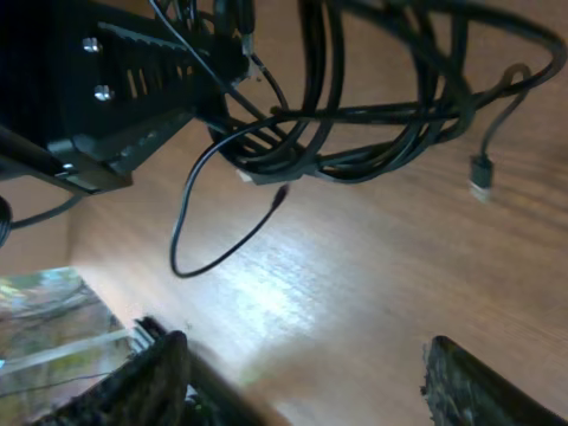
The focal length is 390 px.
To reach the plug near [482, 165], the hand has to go right.
